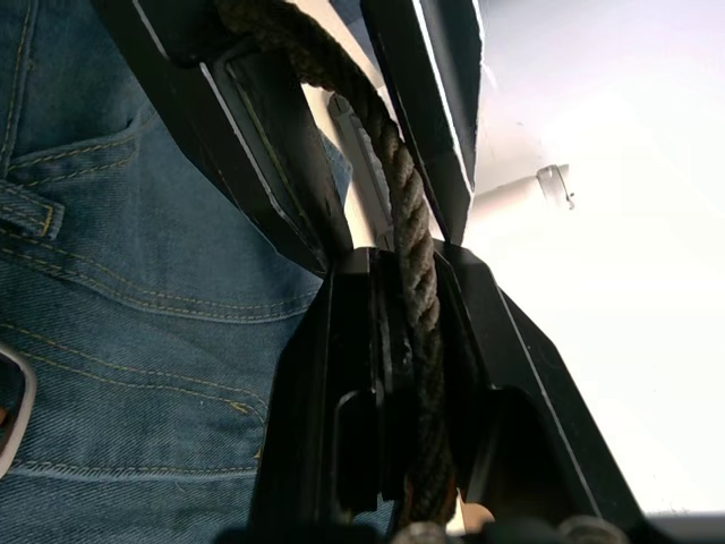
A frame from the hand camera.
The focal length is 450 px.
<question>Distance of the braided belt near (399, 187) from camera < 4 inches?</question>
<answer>yes</answer>
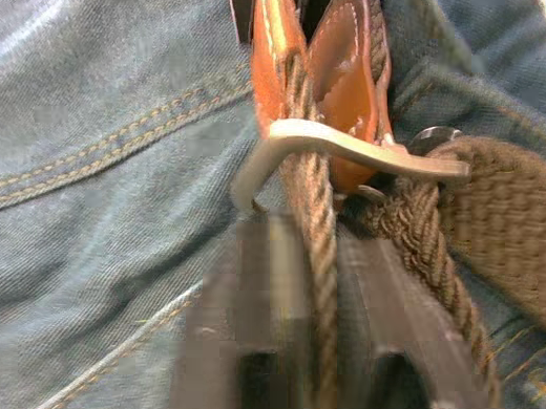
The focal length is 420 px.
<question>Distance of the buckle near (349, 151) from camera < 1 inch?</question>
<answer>no</answer>
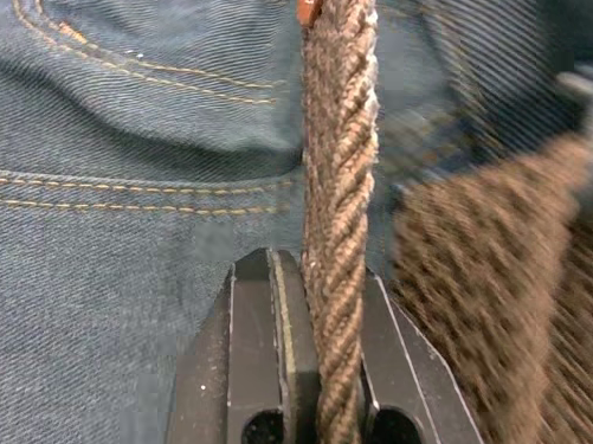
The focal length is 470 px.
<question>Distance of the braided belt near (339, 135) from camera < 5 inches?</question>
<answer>yes</answer>
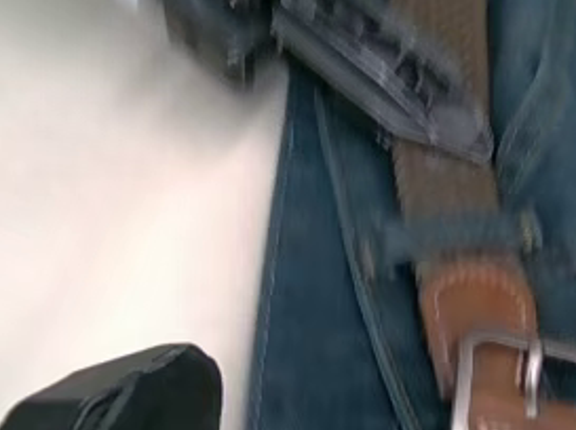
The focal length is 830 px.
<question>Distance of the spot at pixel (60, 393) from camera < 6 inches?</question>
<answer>yes</answer>
